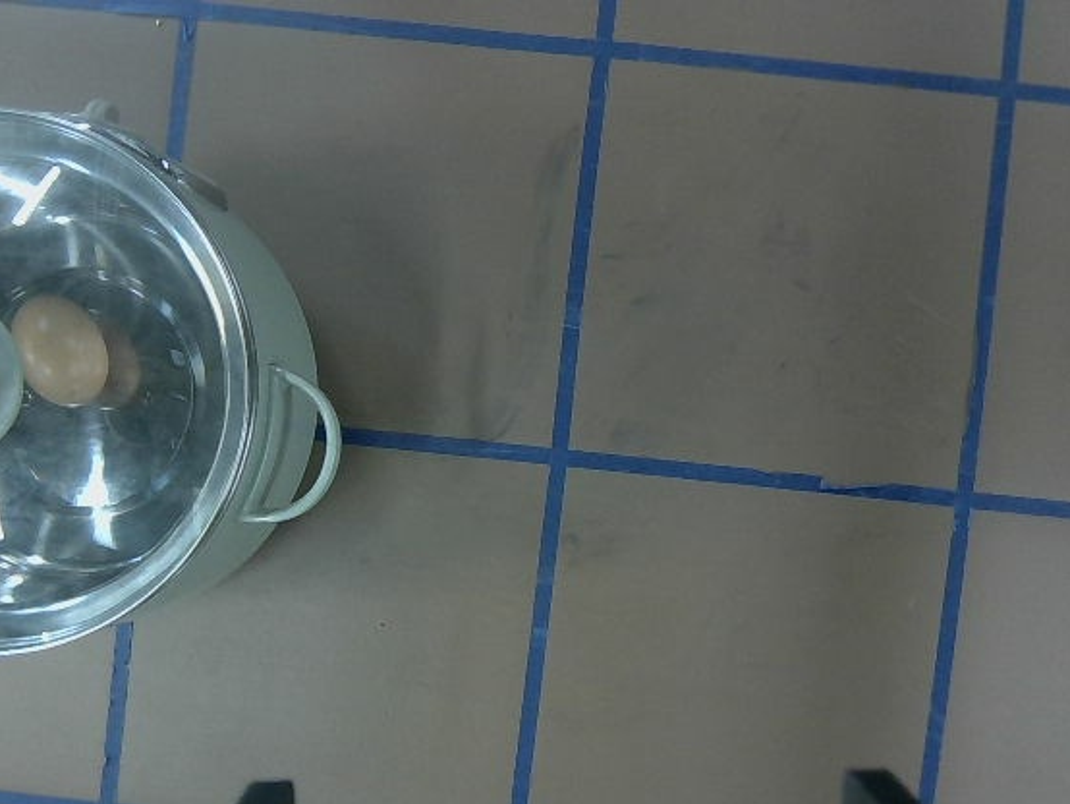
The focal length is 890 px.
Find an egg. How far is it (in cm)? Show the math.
Pixel: (58, 339)
Opposite edges: (47, 297), (78, 405)
Apparent span = √((78 - 47)² + (405 - 297)²) = 112 px
Physical span ≈ 5.8 cm
Depth = focal length · physical span / apparent span = 890 · 5.8 / 112 = 46.1 cm
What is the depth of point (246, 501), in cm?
40.5
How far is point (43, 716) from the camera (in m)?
0.53
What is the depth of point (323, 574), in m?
0.53
